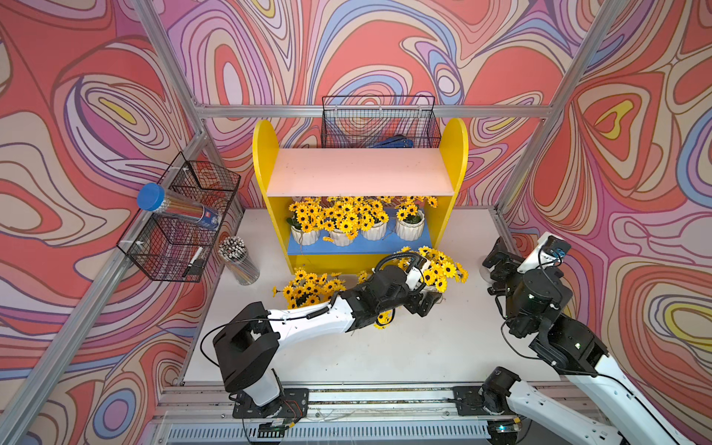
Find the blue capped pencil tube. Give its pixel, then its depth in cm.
(152, 197), 63.4 cm
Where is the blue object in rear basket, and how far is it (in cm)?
(399, 141), 90.4 cm
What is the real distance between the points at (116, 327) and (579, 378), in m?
0.929
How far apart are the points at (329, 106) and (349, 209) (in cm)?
37.1
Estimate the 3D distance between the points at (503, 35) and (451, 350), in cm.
94.2
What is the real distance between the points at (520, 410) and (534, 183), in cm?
79.3
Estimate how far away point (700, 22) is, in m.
0.528
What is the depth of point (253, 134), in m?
0.646
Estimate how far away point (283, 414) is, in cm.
72.5
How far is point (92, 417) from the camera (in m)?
0.566
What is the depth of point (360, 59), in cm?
82.6
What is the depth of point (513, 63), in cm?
82.6
